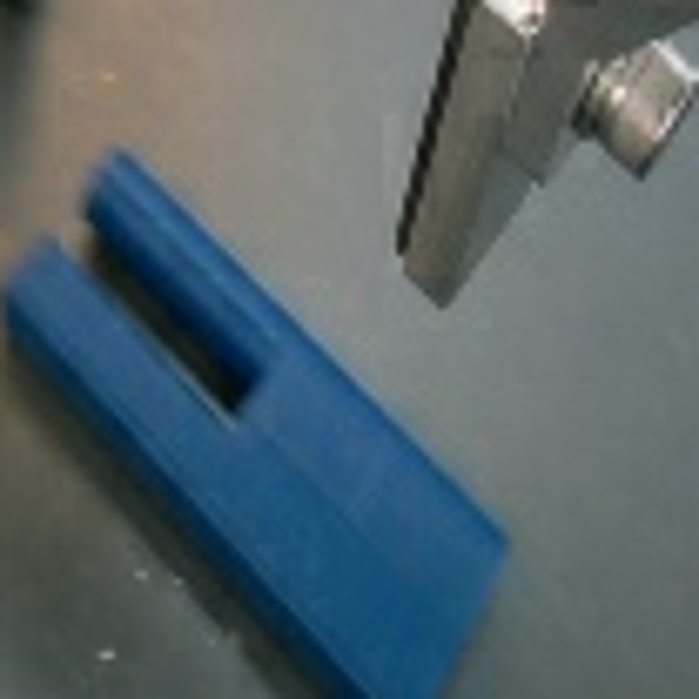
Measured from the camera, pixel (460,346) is 23.9 centimeters away.
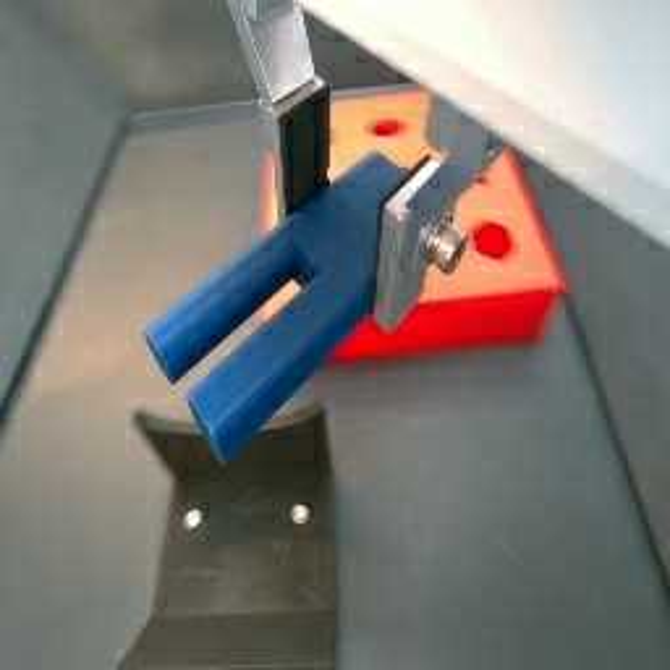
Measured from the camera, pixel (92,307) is 40.4 centimeters away.
